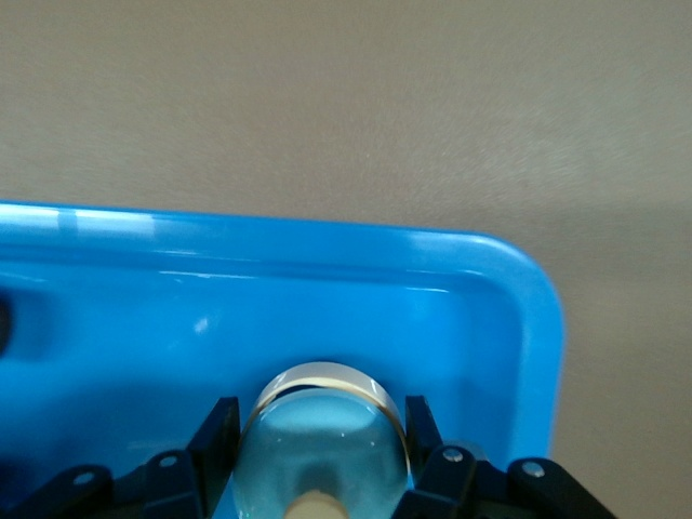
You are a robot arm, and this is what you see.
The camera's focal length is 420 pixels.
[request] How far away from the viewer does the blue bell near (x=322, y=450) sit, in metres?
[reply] 0.126 m
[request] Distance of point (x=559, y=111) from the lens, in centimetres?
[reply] 16.0 cm
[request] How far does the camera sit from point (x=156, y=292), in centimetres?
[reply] 16.5 cm
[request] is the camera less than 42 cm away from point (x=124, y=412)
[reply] Yes
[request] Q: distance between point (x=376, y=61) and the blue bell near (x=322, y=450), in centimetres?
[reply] 13.7 cm
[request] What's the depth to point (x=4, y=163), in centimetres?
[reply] 16.0 cm
